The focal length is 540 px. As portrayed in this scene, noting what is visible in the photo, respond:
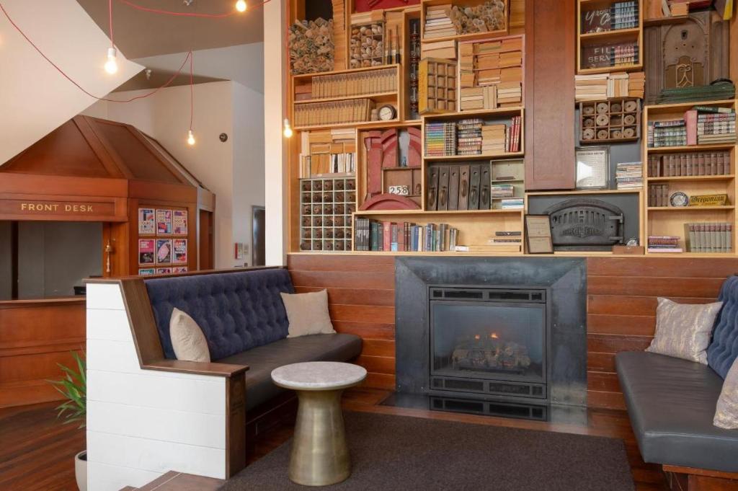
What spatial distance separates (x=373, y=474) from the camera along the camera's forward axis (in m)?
2.77

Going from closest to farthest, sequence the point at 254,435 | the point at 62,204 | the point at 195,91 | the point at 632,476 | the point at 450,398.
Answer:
the point at 632,476 → the point at 254,435 → the point at 450,398 → the point at 62,204 → the point at 195,91

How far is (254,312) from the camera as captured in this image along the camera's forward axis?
404 cm

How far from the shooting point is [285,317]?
175 inches

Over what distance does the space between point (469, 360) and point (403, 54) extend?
2.68 meters

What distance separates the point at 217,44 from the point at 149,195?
2089mm

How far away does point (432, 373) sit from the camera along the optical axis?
14.5ft

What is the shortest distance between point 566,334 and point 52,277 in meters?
7.54

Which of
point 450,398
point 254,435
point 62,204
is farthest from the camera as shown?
point 62,204

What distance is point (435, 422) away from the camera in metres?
3.64

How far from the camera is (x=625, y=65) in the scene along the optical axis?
13.7 ft

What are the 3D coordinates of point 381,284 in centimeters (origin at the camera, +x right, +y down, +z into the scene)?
(11, 33, 463)

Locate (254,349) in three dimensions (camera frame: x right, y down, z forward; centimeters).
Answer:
(-79, 72, 378)

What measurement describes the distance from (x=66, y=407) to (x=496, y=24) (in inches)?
164

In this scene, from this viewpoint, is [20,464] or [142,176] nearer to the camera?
[20,464]

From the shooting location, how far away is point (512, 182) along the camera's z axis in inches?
181

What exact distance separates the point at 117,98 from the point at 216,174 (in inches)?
85.6

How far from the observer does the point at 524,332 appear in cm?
425

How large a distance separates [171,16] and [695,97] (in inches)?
206

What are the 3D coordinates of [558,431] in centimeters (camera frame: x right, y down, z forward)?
(121, 118, 346)

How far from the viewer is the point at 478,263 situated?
433 centimetres

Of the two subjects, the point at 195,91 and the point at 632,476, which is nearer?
the point at 632,476
